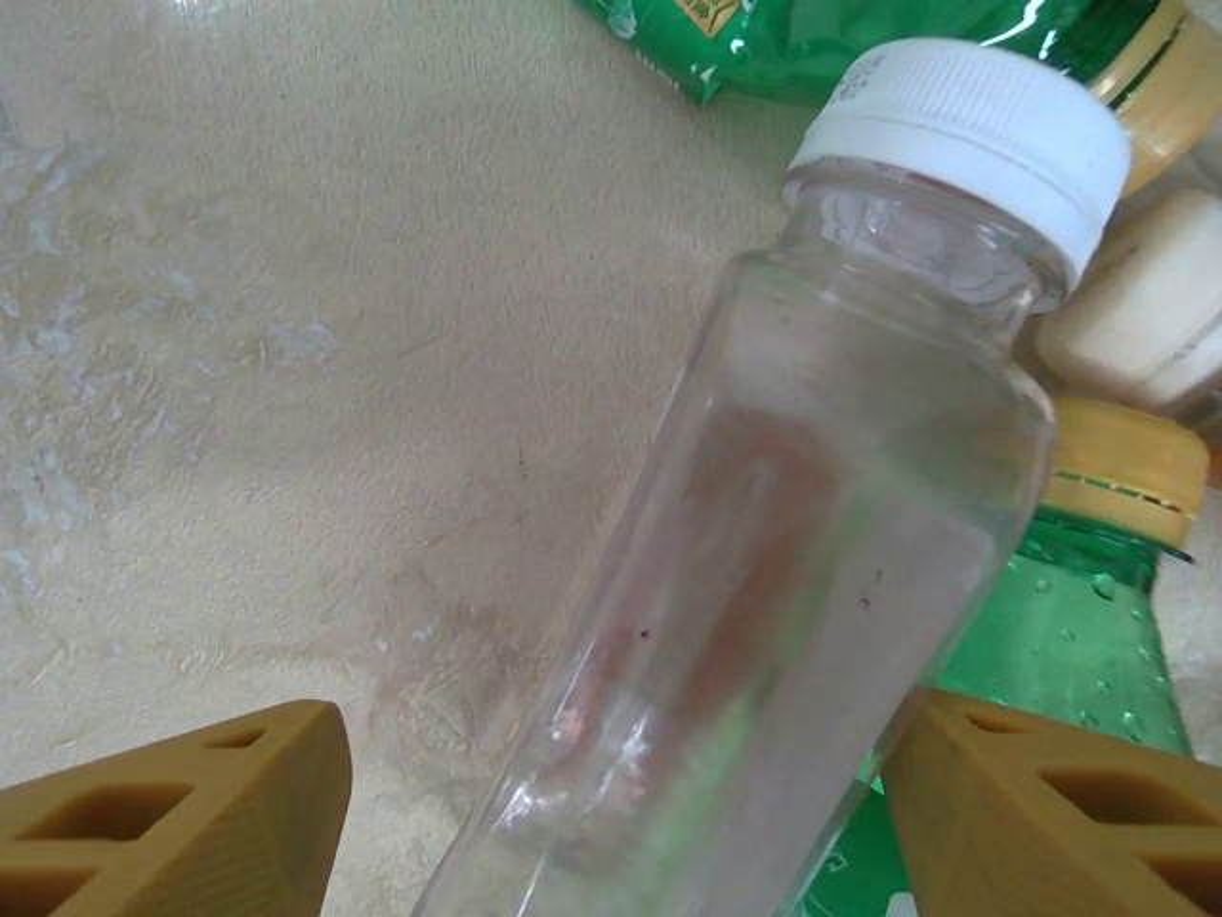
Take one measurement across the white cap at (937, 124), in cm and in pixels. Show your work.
Real size ≈ 3.7 cm
Edges: (839, 86), (1120, 195)
Apparent size = sqrt((1120 - 839)^2 + (195 - 86)^2) = 301 px
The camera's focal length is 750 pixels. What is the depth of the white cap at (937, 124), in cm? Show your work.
Depth = focal length * real size / apparent size = 750 * 3.7 / 301 = 9.2 cm
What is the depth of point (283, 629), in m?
0.15
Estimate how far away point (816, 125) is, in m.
0.10
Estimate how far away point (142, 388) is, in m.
0.15
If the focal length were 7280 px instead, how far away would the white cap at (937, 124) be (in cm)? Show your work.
Depth = focal length * real size / apparent size = 7280 * 3.7 / 301 = 89.5 cm
